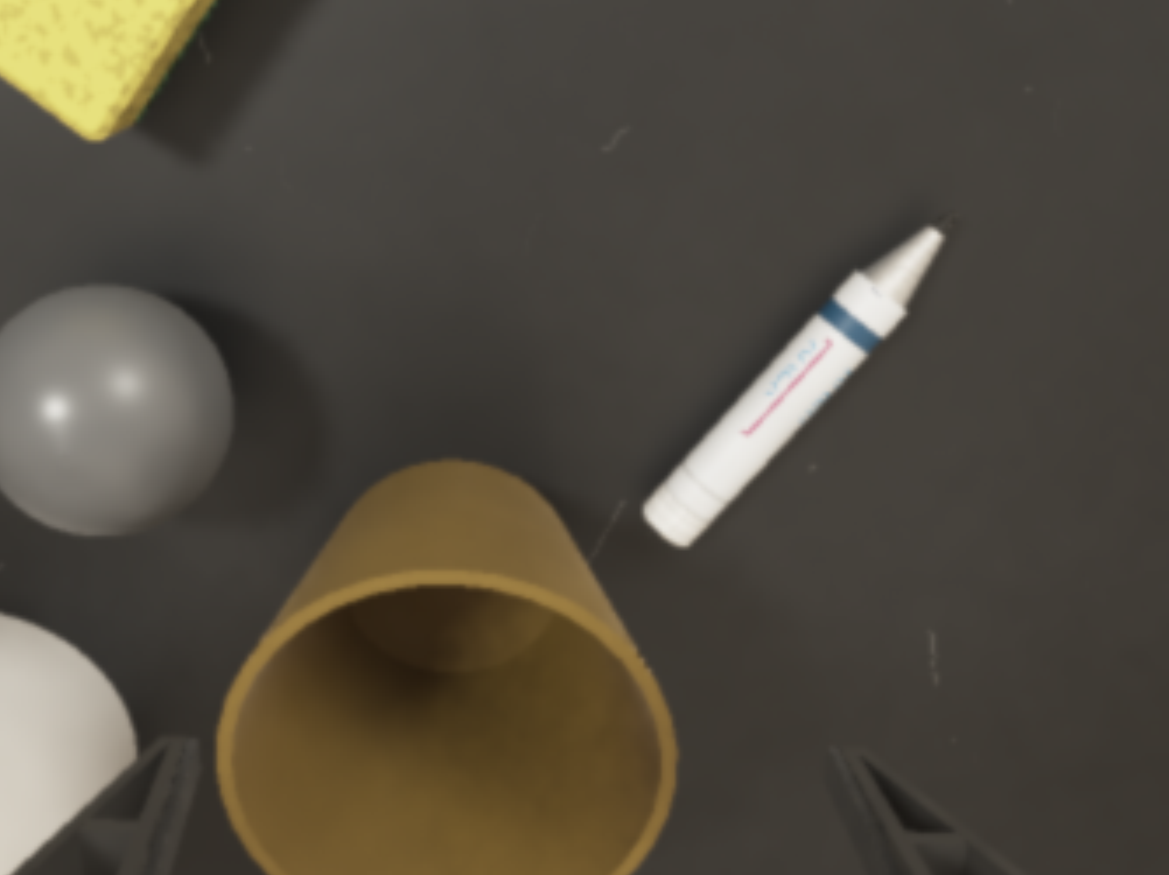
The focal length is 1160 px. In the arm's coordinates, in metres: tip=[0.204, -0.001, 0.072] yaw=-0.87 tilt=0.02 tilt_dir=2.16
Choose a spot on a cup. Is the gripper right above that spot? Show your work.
Cup: at (446, 722)
Going straight down, the gripper lands at: (491, 343)
Gap right in the picture ≈ -0.007 m
Gap up in the picture ≈ -0.096 m
Picture right, in the arm's axes = (cos(yaw), sin(yaw)) = (cos(-0.87), sin(-0.87)) = (0.645, -0.764)
Picture up, in the arm's axes = (-sin(yaw), cos(yaw)) = (0.764, 0.645)
Move = gap right × picture right + gap up × picture up = -0.007 × (0.645, -0.764) + (-0.096) × (0.764, 0.645) = (-0.078, -0.057) m
Goal = tip + move = (0.204, -0.001) + (-0.078, -0.057) = (0.126, -0.058) m
Length of the move = √((-0.078)² + (-0.057)²) = 0.097 m
Lined up (within 0.02 m)? 0.097 ≥ 0.02, so no
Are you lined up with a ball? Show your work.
Ball: at (103, 411)
Going straight down, the gripper lands at: (491, 343)
Gap right in the picture ≈ -0.080 m
Gap up in the picture ≈ 0.000 m
Picture right, in the arm's axes = (cos(yaw), sin(yaw)) = (cos(-0.87), sin(-0.87)) = (0.645, -0.764)
Picture up, in the arm's axes = (-sin(yaw), cos(yaw)) = (0.764, 0.645)
Move = gap right × picture right + gap up × picture up = -0.080 × (0.645, -0.764) + 0.000 × (0.764, 0.645) = (-0.052, 0.061) m
Goal = tip + move = (0.204, -0.001) + (-0.052, 0.061) = (0.152, 0.060) m
Length of the move = √((-0.052)² + 0.061²) = 0.080 m
Lined up (within 0.02 m)? 0.080 ≥ 0.02, so no
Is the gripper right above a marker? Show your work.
Marker: at (792, 386)
Going straight down, the gripper lands at: (491, 343)
Gap right in the picture ≈ 0.071 m
Gap up in the picture ≈ -0.004 m
Picture right, in the arm's axes = (cos(yaw), sin(yaw)) = (cos(-0.87), sin(-0.87)) = (0.645, -0.764)
Picture up, in the arm's axes = (-sin(yaw), cos(yaw)) = (0.764, 0.645)
Move = gap right × picture right + gap up × picture up = 0.071 × (0.645, -0.764) + (-0.004) × (0.764, 0.645) = (0.043, -0.057) m
Goal = tip + move = (0.204, -0.001) + (0.043, -0.057) = (0.247, -0.058) m
Length of the move = √(0.043² + (-0.057)²) = 0.071 m
Lined up (within 0.02 m)? 0.071 ≥ 0.02, so no
